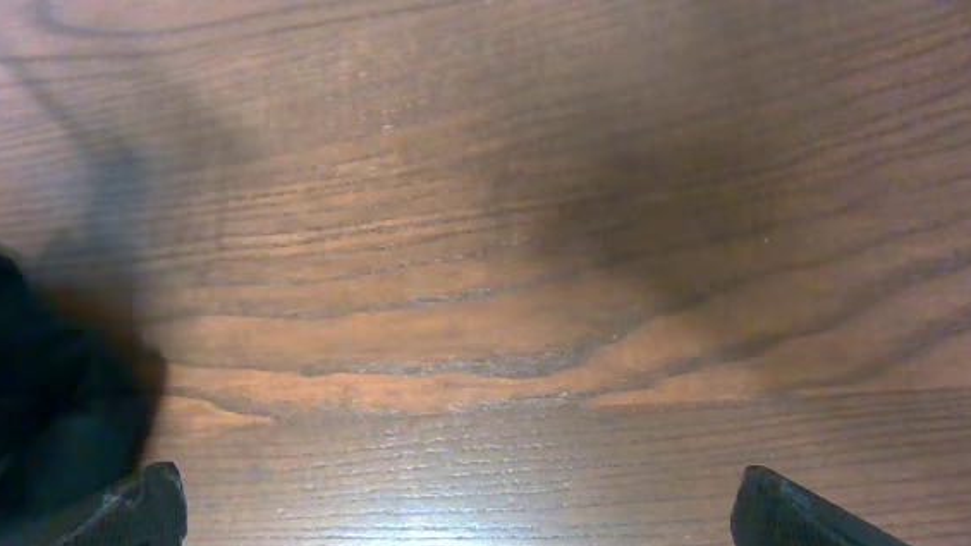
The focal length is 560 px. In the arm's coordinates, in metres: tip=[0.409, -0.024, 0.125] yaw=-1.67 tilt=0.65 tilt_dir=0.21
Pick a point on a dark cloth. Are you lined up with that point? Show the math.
Dark cloth: at (55, 435)
Where the gripper would land if lowered vertically: (532, 456)
Offset right in the image ≈ -0.206 m
Offset up in the image ≈ 0.005 m
Image right, in the arm's axes = (cos(yaw), sin(yaw)) = (cos(-1.67), sin(-1.67)) = (-0.099, -0.995)
Image up, in the arm's axes = (-sin(yaw), cos(yaw)) = (0.995, -0.099)
Move = offset right · image right + offset up · image up = -0.206 · (-0.099, -0.995) + 0.005 · (0.995, -0.099) = (0.025, 0.204) m
Goal = tip + move = (0.409, -0.024) + (0.025, 0.204) = (0.434, 0.180) m
Distance to move = √(0.025² + 0.204²) = 0.206 m
Lined up (within 0.02 m)? 0.206 ≥ 0.02, so no
